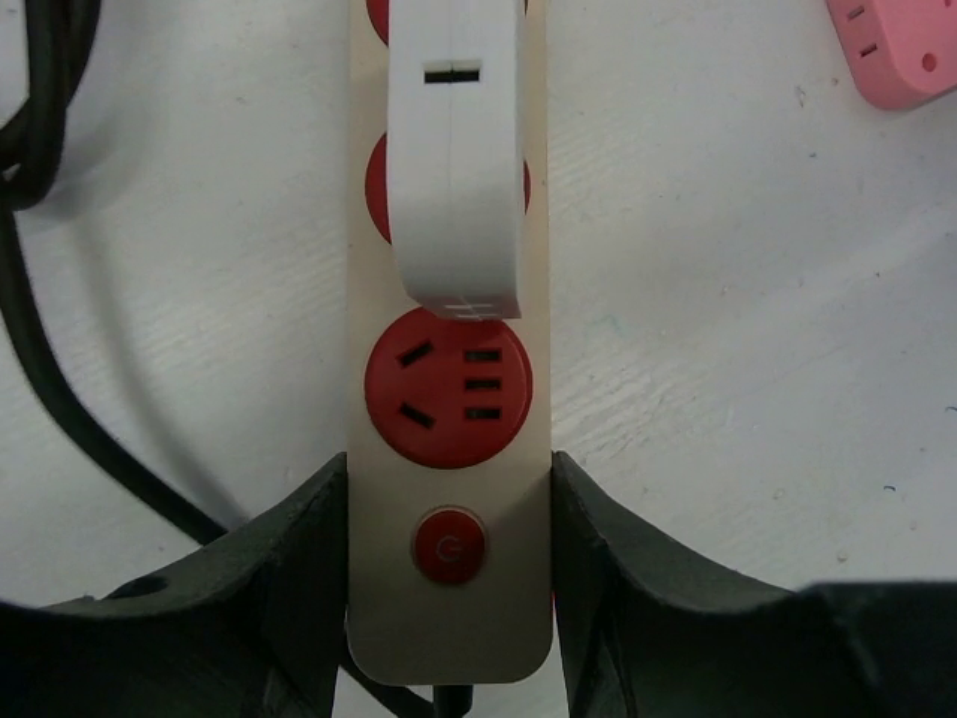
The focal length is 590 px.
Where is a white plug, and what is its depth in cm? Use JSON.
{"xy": [453, 175], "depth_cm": 8.2}
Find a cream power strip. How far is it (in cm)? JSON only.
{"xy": [450, 407], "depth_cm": 12.5}
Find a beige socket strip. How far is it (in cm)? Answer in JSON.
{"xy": [420, 631], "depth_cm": 12.6}
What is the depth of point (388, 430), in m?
0.125
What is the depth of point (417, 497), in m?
0.126
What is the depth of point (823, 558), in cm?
20.4
